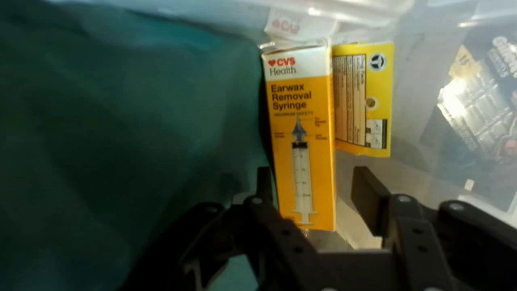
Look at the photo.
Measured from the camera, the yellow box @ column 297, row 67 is 7.6 inches away.
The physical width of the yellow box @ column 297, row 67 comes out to 1.7 inches.
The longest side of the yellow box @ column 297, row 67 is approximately 5.2 inches.
